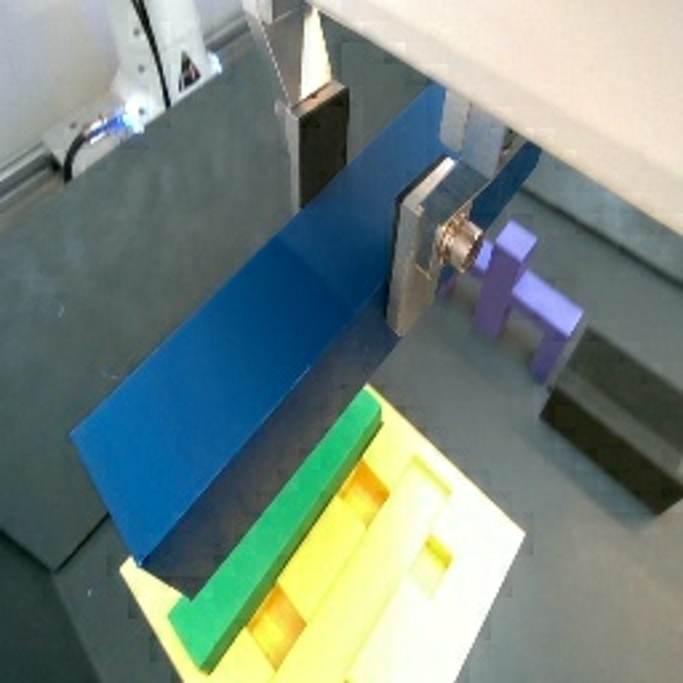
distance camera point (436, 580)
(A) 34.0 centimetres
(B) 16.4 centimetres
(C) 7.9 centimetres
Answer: (A) 34.0 centimetres
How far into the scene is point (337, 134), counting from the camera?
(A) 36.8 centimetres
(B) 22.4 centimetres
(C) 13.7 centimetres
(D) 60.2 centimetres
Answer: (C) 13.7 centimetres
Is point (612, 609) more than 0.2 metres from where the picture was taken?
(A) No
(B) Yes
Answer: (B) Yes
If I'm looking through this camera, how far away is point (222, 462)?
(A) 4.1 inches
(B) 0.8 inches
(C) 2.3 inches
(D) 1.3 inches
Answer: (A) 4.1 inches
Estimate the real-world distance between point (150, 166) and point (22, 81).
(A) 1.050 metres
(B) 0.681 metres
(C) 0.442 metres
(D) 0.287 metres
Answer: (C) 0.442 metres
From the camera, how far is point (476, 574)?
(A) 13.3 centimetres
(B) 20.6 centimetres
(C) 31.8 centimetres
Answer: (C) 31.8 centimetres
